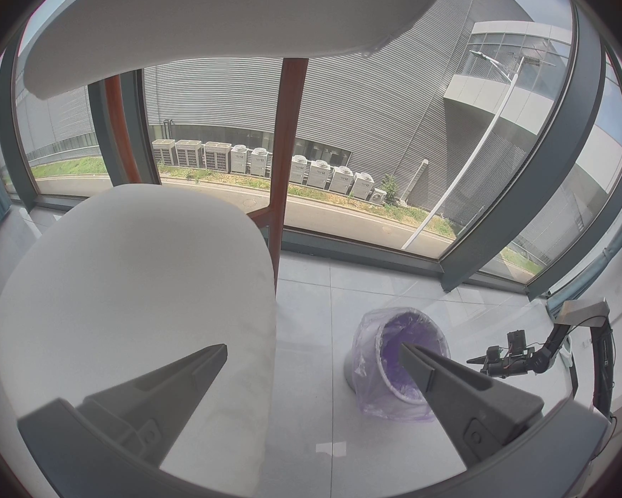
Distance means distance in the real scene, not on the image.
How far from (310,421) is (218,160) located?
838 mm

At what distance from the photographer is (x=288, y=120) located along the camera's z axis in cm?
18.7

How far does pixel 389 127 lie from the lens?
18.01 inches

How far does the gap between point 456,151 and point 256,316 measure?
727 millimetres

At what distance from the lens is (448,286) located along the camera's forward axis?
31.76 inches

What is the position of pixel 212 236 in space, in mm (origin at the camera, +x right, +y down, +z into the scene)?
(-104, -14, 183)

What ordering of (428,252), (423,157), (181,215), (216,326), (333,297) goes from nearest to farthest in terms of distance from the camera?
(216,326)
(181,215)
(423,157)
(333,297)
(428,252)

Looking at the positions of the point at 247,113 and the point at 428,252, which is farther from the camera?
the point at 428,252

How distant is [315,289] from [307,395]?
0.36m

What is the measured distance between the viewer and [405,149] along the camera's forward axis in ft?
1.64

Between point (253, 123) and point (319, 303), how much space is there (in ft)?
2.01

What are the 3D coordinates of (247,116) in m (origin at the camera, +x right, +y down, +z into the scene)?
(-0.177, -0.380, 0.446)

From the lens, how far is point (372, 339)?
356 mm

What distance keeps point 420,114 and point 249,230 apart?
1.863 feet

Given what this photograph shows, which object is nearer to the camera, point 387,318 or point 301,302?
point 387,318

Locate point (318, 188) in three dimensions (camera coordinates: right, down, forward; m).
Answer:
(0.028, -0.208, 0.626)

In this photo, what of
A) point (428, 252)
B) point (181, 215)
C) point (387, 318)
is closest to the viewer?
point (181, 215)

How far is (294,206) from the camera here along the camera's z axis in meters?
0.68

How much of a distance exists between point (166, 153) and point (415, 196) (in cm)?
90.8

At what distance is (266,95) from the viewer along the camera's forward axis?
40.6 centimetres

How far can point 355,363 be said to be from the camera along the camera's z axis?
34.5 centimetres

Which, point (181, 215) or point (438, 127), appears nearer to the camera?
point (181, 215)

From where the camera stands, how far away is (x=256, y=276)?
0.566 ft
